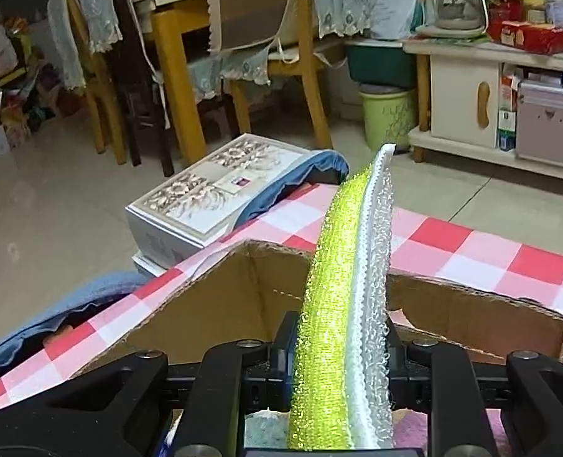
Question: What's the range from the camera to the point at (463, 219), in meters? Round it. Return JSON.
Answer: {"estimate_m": 1.23}

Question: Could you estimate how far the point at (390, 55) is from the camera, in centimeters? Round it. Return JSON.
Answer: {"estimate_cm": 148}

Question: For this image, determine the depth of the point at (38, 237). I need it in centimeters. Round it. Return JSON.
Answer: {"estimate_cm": 173}

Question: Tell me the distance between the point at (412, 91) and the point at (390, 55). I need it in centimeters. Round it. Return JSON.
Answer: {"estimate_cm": 15}

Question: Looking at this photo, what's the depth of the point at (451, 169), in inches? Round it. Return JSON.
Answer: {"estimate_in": 58}

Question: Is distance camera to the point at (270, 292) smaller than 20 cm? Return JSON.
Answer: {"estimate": false}

